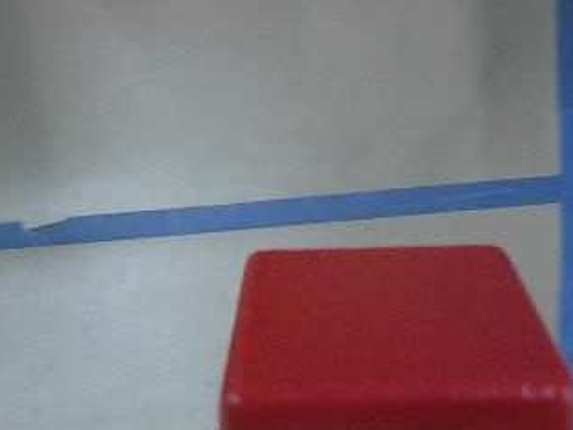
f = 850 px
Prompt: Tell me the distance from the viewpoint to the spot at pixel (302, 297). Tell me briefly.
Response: Somewhere near 14.4 cm.

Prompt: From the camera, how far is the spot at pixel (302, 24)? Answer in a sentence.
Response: It's 27.2 cm away.

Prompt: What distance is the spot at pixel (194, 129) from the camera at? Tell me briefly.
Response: Somewhere near 28.6 cm.

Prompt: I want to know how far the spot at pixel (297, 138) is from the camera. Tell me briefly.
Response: About 28.5 cm.

